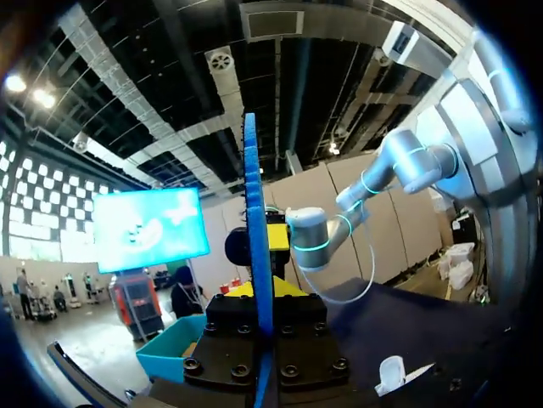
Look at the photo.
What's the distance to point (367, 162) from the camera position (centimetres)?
Depth: 215.5 cm.
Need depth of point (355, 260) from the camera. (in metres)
Depth: 2.036 m.
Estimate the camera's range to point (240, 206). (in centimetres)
Maybe 252.0 cm.
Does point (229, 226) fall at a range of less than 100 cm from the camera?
no
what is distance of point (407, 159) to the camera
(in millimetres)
Roughly 347 mm from the viewpoint.
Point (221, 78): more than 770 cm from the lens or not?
no
